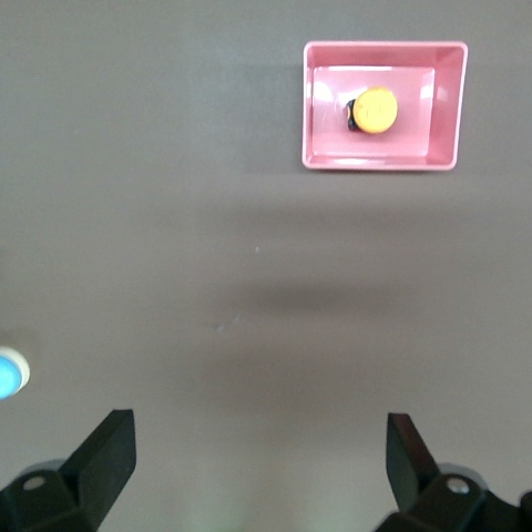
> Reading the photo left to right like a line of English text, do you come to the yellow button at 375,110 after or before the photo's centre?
After.
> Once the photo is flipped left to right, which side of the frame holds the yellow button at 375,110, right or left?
Left.
